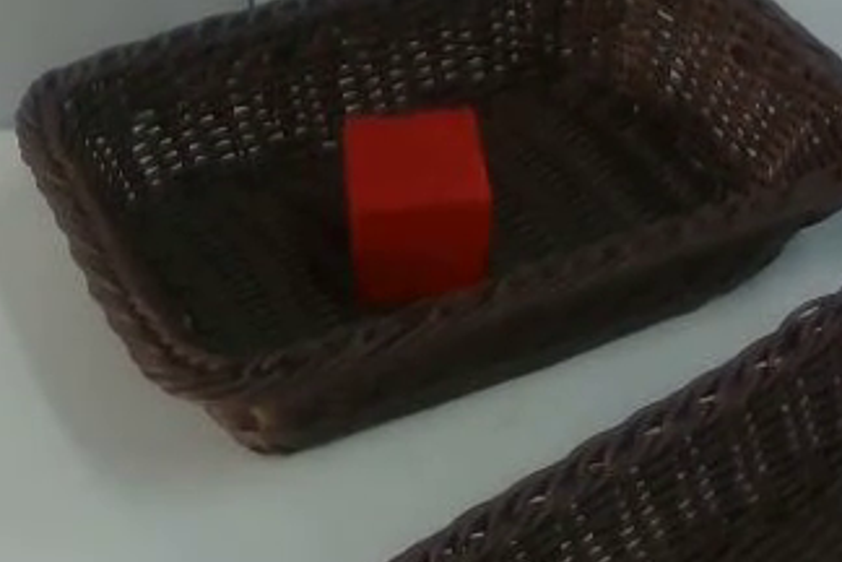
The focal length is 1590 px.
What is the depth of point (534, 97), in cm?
68.1
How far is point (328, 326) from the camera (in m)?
0.596
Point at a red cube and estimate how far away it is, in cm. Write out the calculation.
Location: (417, 178)
Edges: (348, 213), (490, 200)
Apparent size = √((490 − 348)² + (213 − 200)²) = 143 px
Physical size ≈ 5.0 cm
Depth = focal length × physical size / apparent size = 1590 × 5.0 / 143 = 55.6 cm
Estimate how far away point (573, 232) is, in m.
0.625
